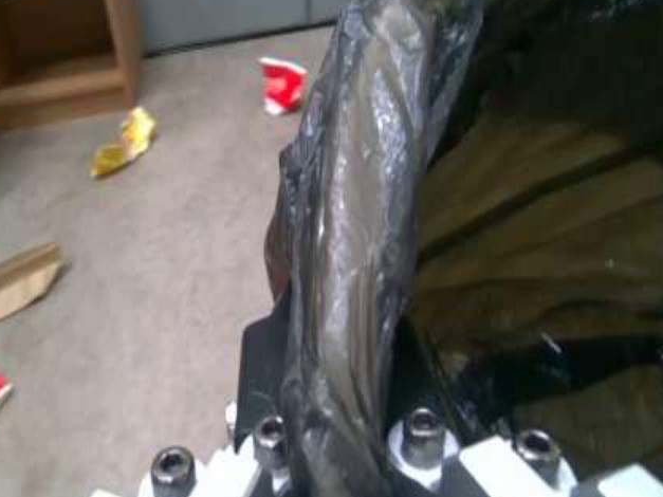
Looking through the camera, the point at x=656, y=144 is about 20.2 cm away.
Seen from the camera, the point at x=178, y=415 lies at a depth of 71.9 cm.
In the comparison between the point at x=58, y=479 and the point at x=21, y=313, the closer to the camera is the point at x=58, y=479.
Of the pair the point at x=617, y=120 and the point at x=258, y=103, the one farther out is the point at x=258, y=103.
Relative to the camera, the point at x=1, y=475 sits at a depth of 65.2 cm.
distance from the point at x=58, y=479 to the point at x=617, y=120 is roughly 70.6 cm
